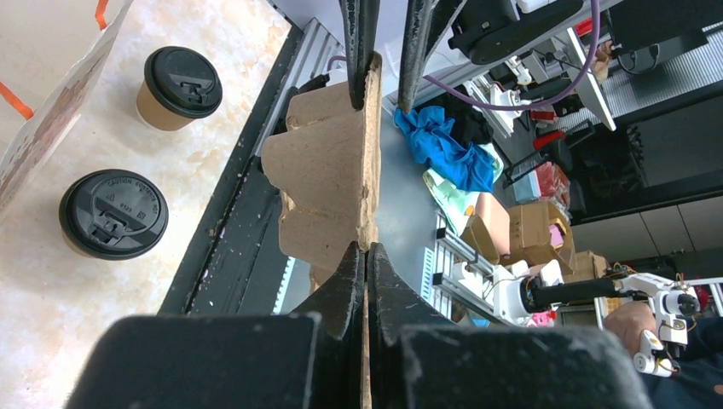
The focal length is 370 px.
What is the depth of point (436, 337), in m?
0.033
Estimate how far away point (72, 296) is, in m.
0.384
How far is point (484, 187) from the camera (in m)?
0.982
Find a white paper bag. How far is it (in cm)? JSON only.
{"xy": [59, 33], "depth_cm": 43.7}
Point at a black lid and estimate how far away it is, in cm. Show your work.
Pixel: (113, 208)
Opposite edges: (113, 169), (113, 259)
Size in the image = 259 - 169 = 90 px
True size ≈ 8.6 cm
Distance from the camera = focal length · true size / size in the image = 370 · 8.6 / 90 = 35.4 cm
